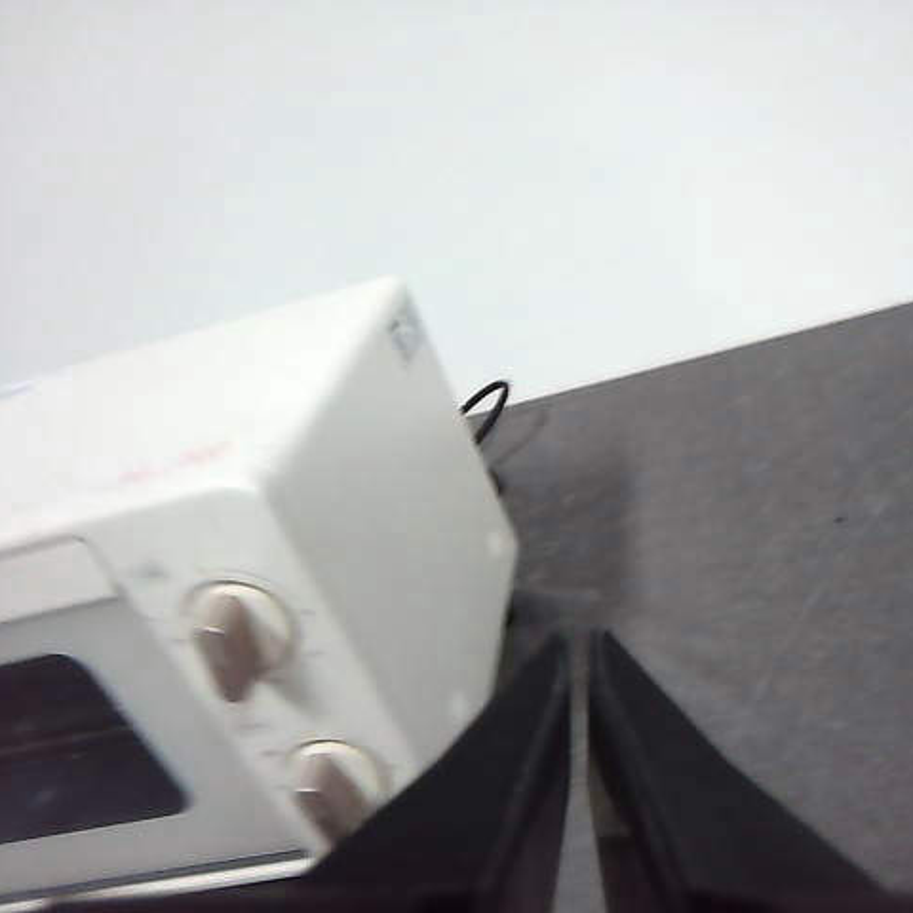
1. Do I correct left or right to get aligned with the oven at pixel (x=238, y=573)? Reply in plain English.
Horizontally, the oven at pixel (x=238, y=573) is offset from the gripper to the left.
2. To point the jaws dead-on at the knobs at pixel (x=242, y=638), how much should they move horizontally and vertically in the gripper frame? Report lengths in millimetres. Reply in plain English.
In the gripper's own frame, pointing the fingers straight at the knobs at pixel (x=242, y=638) calls for a shift of 108 mm left and 84 mm down.
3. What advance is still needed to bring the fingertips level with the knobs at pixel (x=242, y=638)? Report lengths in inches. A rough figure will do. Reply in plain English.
The fingertips would draw level with the knobs at pixel (x=242, y=638) after a forward move of 5 in.
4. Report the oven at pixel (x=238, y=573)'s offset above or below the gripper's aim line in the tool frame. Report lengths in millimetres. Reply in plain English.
The up/down offset of the oven at pixel (x=238, y=573) from the tool axis, in gripper coordinates, is 63 mm down.
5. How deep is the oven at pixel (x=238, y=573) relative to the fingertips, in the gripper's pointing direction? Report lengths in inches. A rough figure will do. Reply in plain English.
The fingertips would draw level with the oven at pixel (x=238, y=573) after a forward move of 5 in.
